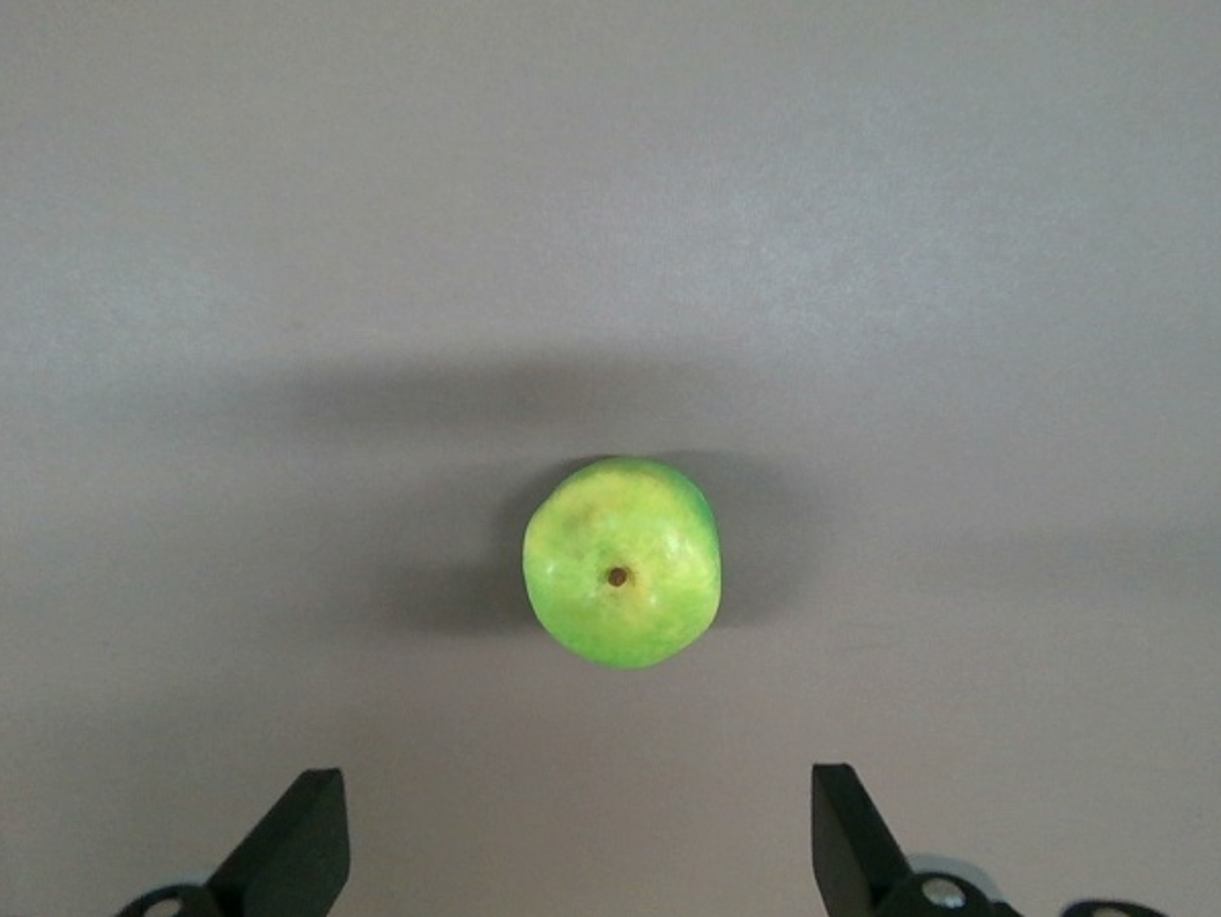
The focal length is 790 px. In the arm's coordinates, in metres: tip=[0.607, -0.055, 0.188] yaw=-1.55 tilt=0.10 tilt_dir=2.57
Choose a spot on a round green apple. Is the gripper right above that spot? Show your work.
Round green apple: pixel (619, 546)
Spot straight below the gripper: (616, 589)
Gap right in the picture ≈ 0.001 m
Gap up in the picture ≈ 0.016 m
Picture right, in the arm's axes = (cos(yaw), sin(yaw)) = (cos(-1.55), sin(-1.55)) = (0.021, -1.000)
Picture up, in the arm's axes = (-sin(yaw), cos(yaw)) = (1.000, 0.021)
Move = gap right * picture right + gap up * picture up = 0.001 * (0.021, -1.000) + 0.016 * (1.000, 0.021) = (0.016, -0.001) m
Goal = tip + move = (0.607, -0.055) + (0.016, -0.001) = (0.623, -0.056) m
Distance to move = sqrt(0.016^2 + (-0.001)^2) = 0.016 m
Lined up (within 0.02 m)? 0.016 < 0.02, so yes
